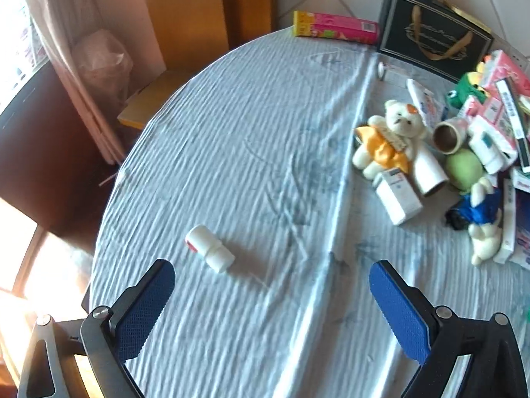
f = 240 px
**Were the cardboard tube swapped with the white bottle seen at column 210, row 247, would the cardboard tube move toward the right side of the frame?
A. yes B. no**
B.

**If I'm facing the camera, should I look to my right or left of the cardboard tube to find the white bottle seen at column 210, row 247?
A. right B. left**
A.

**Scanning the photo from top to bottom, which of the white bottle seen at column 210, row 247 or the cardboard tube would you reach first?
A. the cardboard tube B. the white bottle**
A.

